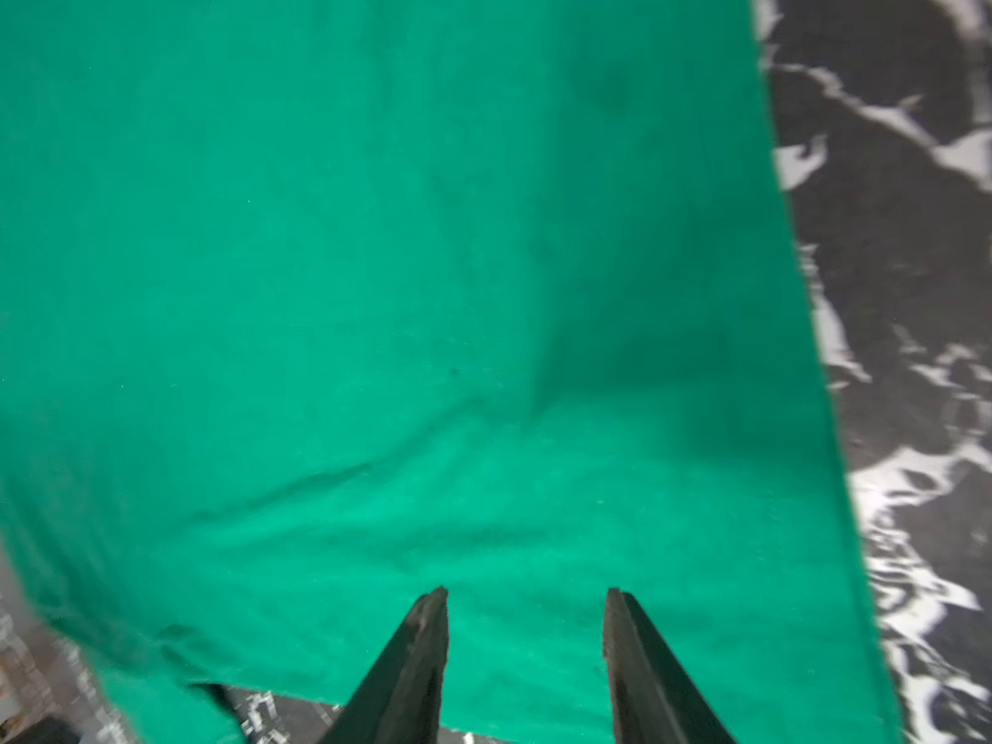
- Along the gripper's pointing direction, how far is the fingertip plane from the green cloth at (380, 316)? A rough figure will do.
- 3 inches forward.
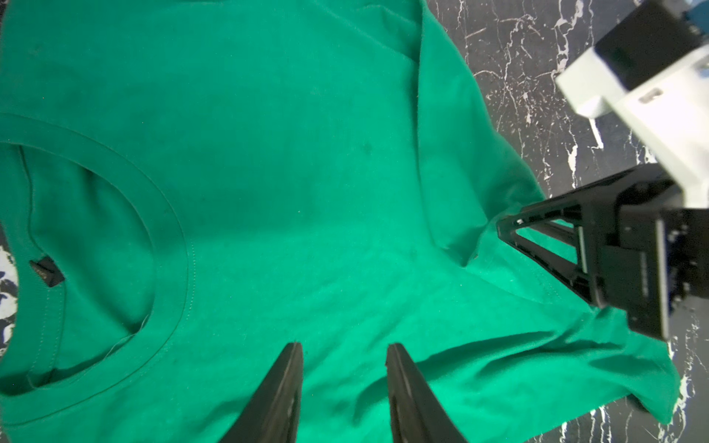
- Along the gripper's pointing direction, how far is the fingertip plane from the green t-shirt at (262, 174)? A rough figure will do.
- 5 inches forward.
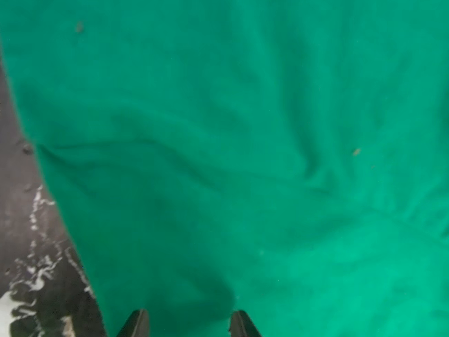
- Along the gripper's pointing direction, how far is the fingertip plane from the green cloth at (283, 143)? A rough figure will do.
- 1 inch forward.
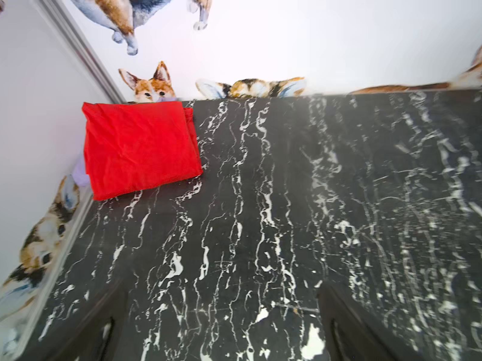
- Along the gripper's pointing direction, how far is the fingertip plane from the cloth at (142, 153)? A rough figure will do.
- 14 inches forward.
